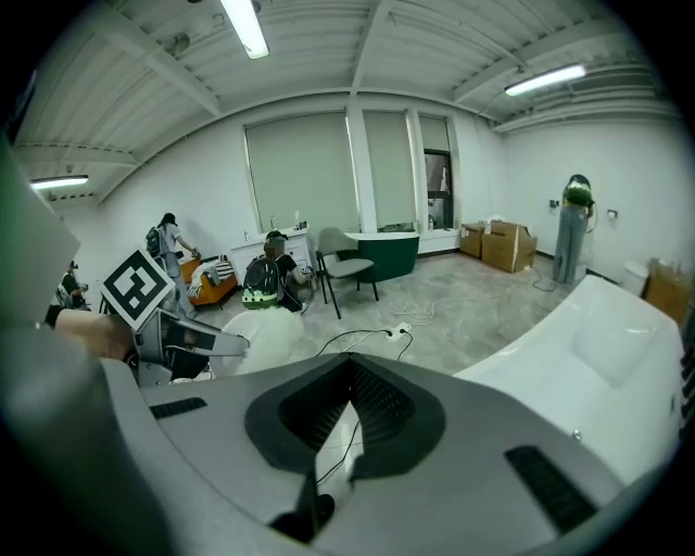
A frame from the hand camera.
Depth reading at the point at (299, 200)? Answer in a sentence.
Seen from the camera, the point at (299, 200) lies at a depth of 2.26 m.

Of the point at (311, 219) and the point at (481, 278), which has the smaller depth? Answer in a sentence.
Depth-wise, of the point at (311, 219) and the point at (481, 278), the nearer is the point at (481, 278).

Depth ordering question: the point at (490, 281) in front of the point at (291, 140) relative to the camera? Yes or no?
yes

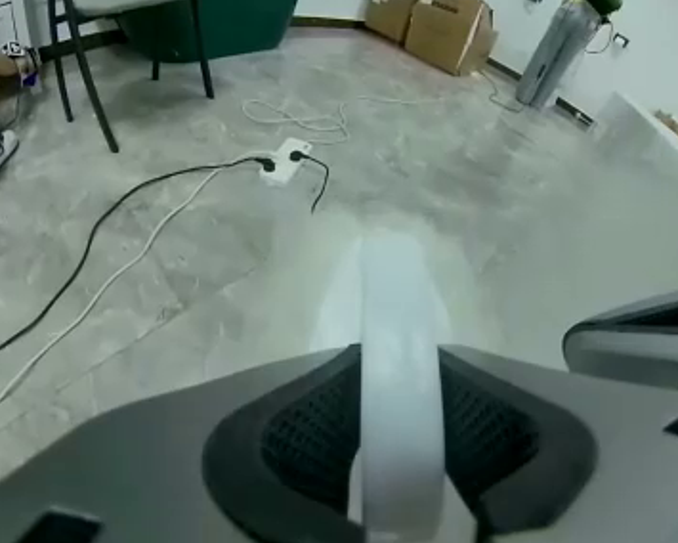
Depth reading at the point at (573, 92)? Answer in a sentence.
Seen from the camera, the point at (573, 92) lies at a depth of 2.13 m.

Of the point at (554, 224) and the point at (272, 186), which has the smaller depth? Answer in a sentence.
Depth-wise, of the point at (554, 224) and the point at (272, 186), the nearer is the point at (272, 186).

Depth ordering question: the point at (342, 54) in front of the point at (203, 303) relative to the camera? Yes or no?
no

